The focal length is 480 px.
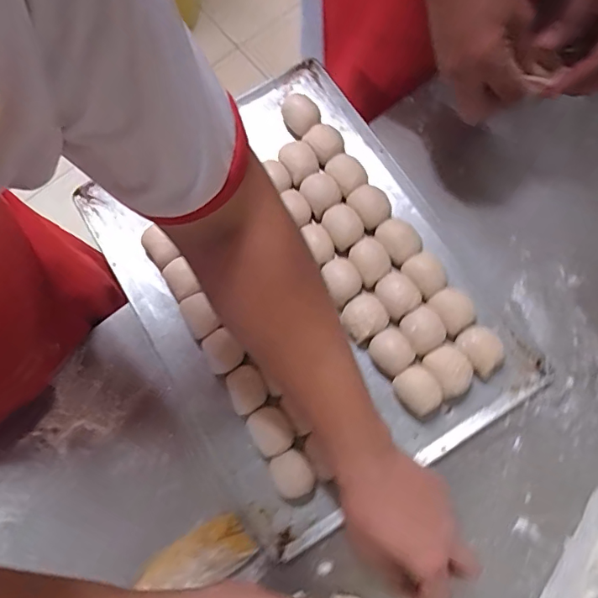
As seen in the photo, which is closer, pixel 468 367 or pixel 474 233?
pixel 468 367

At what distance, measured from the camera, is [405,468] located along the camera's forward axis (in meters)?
0.388

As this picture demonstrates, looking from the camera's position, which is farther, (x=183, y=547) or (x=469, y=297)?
(x=469, y=297)

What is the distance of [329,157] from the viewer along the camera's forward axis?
0.542 m

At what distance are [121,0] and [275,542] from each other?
0.435 metres

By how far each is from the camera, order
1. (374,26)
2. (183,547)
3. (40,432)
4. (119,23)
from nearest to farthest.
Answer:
(119,23) → (183,547) → (40,432) → (374,26)

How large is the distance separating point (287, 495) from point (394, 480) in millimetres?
120

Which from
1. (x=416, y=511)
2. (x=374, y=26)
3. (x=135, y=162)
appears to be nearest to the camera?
(x=135, y=162)

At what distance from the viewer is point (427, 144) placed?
22.17 inches

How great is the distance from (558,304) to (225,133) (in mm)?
395

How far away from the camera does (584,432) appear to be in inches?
18.63

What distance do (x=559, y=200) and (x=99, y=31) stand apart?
481mm

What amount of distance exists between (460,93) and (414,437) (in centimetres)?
34.9

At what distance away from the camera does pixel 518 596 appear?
0.439m

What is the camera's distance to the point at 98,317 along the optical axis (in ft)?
1.712

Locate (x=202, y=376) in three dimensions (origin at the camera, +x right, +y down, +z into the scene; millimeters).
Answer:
(-98, 79, 490)

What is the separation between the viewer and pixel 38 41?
194 millimetres

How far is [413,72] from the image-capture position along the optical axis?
586 millimetres

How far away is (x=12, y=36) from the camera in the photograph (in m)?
0.187

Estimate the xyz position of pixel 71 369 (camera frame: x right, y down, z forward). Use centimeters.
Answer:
(-23.9, 7.4, 50.5)

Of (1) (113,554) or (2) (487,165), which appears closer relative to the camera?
(1) (113,554)

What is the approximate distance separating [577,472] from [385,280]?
0.261m

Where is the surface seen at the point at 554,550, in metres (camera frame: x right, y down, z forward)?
(0.238, 0.235, 0.447)
